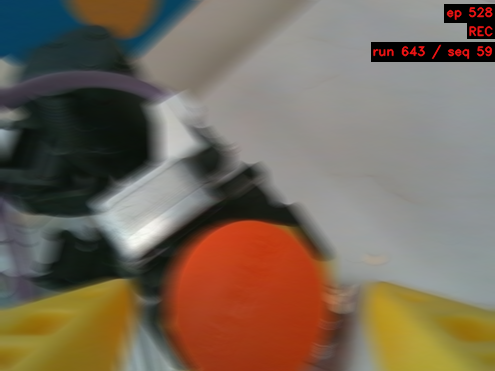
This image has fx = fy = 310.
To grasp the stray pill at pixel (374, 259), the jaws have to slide right.
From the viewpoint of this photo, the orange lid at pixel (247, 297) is 8.6 cm away.
